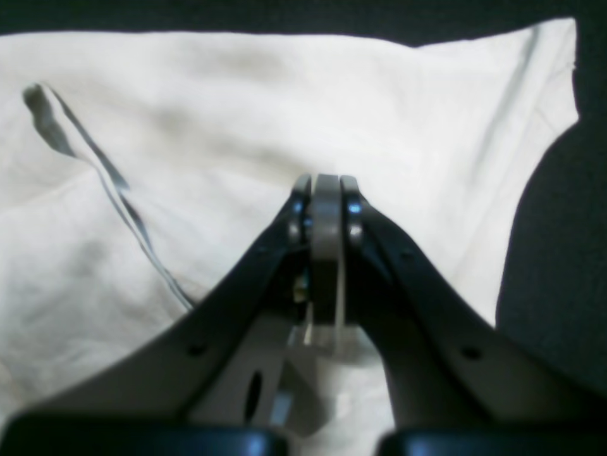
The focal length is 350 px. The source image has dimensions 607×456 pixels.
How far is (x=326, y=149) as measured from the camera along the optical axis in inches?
5.44

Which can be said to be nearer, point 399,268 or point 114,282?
point 399,268

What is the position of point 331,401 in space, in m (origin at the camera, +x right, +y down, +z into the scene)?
(0.011, 0.070, 0.139)

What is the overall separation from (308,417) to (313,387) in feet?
0.04

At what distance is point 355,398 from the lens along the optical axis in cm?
13.9

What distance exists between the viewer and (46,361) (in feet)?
0.41

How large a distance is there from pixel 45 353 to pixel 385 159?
0.456 ft

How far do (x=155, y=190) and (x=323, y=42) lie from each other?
0.09 meters

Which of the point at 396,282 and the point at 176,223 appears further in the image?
the point at 176,223

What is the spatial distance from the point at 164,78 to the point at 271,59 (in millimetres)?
44

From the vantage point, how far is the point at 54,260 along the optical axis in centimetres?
12.6

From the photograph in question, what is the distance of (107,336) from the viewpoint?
0.404 ft

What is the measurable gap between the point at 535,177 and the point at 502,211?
1.9 centimetres

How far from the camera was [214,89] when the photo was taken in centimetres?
14.4

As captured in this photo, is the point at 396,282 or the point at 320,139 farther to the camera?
the point at 320,139

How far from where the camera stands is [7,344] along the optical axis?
126 mm

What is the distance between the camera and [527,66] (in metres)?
0.13

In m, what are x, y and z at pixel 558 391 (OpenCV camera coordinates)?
(0.037, 0.024, 0.047)

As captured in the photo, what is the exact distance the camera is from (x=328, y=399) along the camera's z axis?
0.14m

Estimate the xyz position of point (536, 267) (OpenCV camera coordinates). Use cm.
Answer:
(9.5, 1.6, 13.2)

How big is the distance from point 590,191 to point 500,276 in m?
0.05
